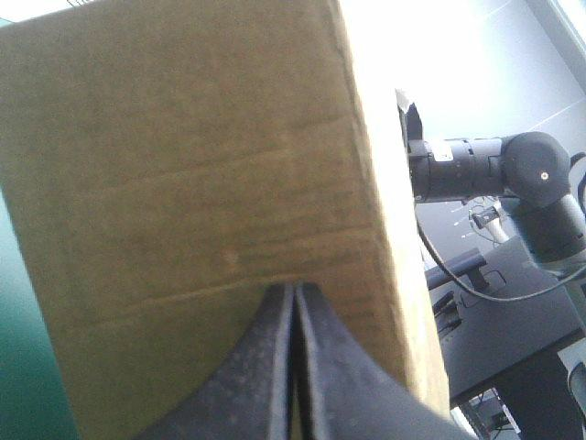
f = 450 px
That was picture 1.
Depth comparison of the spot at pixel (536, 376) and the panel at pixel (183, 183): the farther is the spot at pixel (536, 376).
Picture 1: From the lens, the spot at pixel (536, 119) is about 3280 mm away.
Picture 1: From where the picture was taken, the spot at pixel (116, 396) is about 127 mm away.
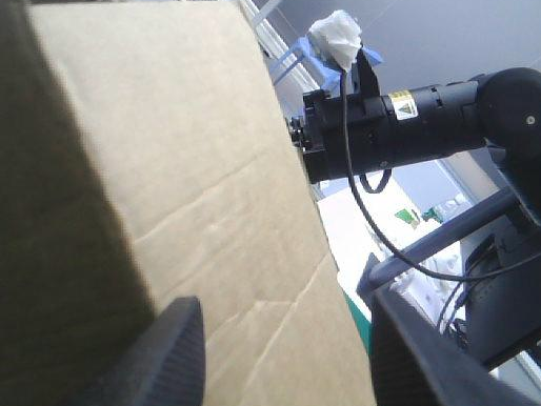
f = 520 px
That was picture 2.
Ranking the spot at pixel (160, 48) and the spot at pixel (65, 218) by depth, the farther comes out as the spot at pixel (160, 48).
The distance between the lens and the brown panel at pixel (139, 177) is 120 mm.
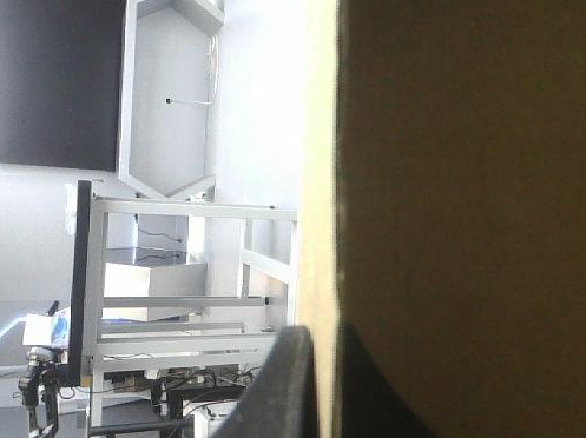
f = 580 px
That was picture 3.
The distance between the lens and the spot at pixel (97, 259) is 2426 mm.
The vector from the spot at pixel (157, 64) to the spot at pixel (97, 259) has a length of 3254 mm.
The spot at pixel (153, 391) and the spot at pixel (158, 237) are 3072 mm apart.
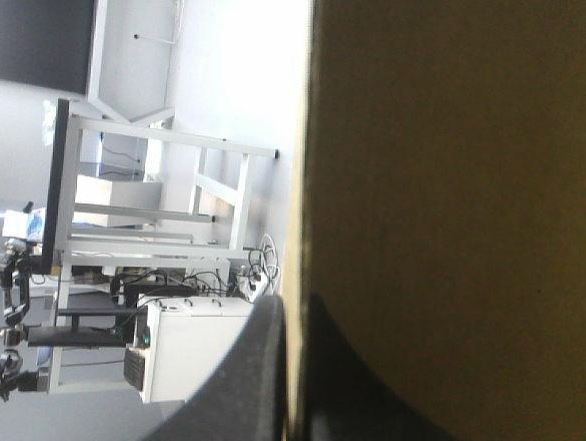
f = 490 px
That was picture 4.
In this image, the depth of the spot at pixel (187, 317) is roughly 2358 mm.
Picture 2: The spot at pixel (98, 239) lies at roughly 109 mm from the camera.
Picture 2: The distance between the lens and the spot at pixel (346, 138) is 412 mm.
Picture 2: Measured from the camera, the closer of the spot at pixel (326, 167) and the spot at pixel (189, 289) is the spot at pixel (189, 289).
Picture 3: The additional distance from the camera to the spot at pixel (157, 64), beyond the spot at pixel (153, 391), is 2260 mm.
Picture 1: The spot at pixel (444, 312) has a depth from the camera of 1134 mm.
